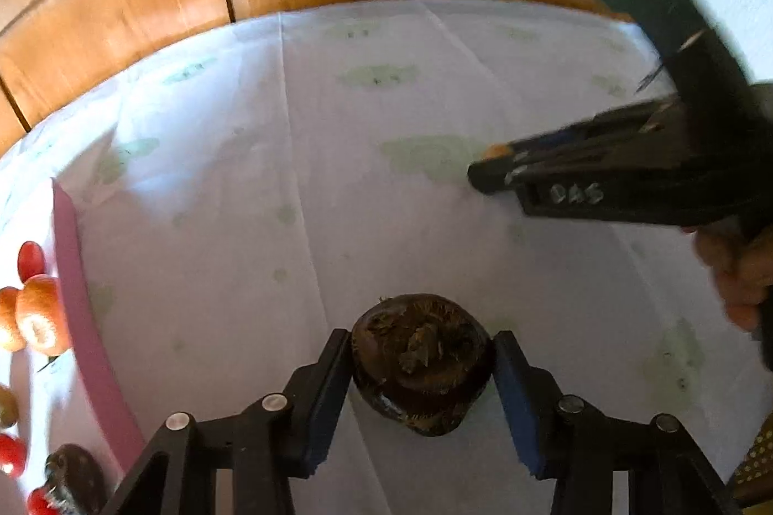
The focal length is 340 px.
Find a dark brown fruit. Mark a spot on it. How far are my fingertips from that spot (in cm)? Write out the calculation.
Where the fingertips would meet: at (420, 335), depth ≈ 13.1 cm
Dark brown fruit: at (422, 357), depth ≈ 9.9 cm
Ahead = object depth − fingertip depth = 9.9 − 13.1 = -3.2 cm
Right of the fingertips ≈ 0.1 cm
Down from the fingertips ≈ -0.1 cm
Distance = √(ahead² + right² + down²) = √((-3.2)² + 0.1² + (-0.1)²) = 3.2 cm
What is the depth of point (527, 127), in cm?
22.4
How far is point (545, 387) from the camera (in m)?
0.080
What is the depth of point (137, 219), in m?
0.148
